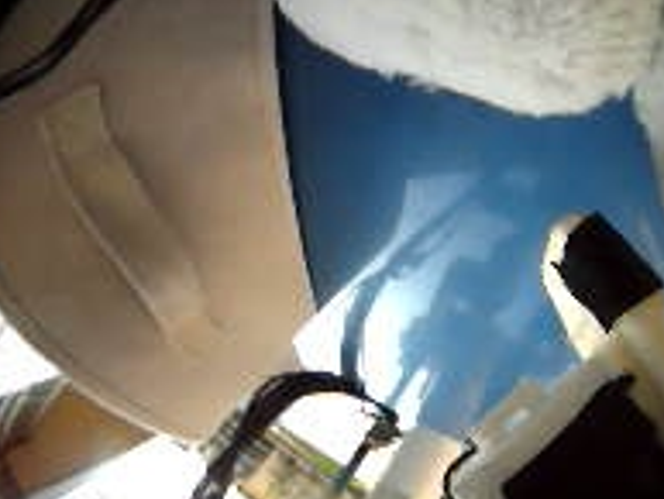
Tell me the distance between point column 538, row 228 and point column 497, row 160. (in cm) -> About 3.3 cm
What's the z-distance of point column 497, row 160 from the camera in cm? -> About 8.4 cm
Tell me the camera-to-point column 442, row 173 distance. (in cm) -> About 10.3 cm
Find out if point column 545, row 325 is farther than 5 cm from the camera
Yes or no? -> Yes
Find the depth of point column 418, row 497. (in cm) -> About 24.2 cm
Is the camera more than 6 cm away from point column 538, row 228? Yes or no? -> Yes
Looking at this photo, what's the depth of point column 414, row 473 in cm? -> About 26.7 cm
